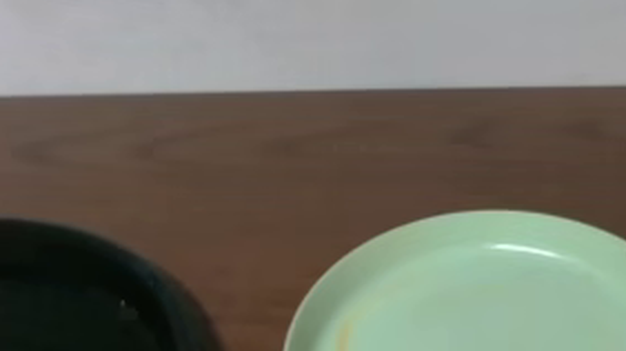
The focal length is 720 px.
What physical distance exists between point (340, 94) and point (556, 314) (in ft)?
1.089

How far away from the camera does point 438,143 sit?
0.527 m

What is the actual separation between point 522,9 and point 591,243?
0.273 meters

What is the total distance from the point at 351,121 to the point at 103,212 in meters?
0.197

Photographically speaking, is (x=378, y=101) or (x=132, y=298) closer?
(x=132, y=298)

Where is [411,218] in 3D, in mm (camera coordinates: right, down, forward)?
(63, 27, 444)

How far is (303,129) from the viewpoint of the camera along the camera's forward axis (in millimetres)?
569

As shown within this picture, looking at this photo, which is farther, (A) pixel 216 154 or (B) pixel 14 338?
(A) pixel 216 154

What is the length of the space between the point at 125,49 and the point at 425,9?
0.254 metres

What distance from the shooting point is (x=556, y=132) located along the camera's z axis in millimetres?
523

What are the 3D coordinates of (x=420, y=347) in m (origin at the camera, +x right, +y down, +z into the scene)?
(0.051, 0.080, 0.330)

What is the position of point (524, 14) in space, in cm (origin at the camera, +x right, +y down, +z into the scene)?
(17.2, -13.0, 56.4)

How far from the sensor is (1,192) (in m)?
0.532

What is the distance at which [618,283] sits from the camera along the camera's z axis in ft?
1.101

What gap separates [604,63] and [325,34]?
0.770ft

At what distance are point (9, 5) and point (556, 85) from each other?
1.499ft

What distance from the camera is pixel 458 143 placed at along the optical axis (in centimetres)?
52.4

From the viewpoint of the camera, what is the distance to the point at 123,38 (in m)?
0.634

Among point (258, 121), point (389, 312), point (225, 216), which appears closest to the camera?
point (389, 312)

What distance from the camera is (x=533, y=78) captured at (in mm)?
592

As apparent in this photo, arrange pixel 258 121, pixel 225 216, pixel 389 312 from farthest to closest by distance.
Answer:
pixel 258 121, pixel 225 216, pixel 389 312

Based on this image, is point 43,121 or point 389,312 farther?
point 43,121

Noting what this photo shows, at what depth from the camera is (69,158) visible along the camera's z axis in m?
0.566
